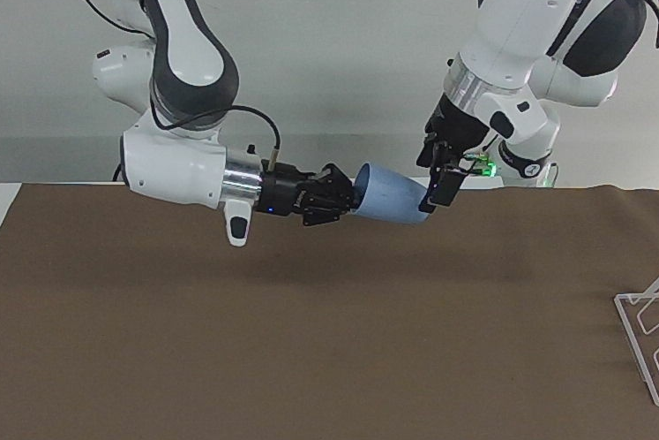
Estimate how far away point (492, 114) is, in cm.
62.3
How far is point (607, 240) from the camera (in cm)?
115.6
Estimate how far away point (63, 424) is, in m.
0.905
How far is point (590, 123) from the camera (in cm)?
189.3
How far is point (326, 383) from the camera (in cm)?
95.6
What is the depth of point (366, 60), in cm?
167.4
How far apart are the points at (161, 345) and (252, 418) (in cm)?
22.9
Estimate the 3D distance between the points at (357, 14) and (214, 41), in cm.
104.2
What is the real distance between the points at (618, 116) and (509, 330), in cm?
124.7
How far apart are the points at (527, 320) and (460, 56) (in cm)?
57.5
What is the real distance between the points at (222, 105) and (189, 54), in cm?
6.6
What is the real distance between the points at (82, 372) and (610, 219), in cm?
111.2
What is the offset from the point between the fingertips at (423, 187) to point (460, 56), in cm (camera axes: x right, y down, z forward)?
1.7, -11.3, -18.9
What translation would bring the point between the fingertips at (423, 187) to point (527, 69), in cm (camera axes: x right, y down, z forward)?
8.7, -9.1, -20.5
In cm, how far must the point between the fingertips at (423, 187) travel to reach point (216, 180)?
29.9
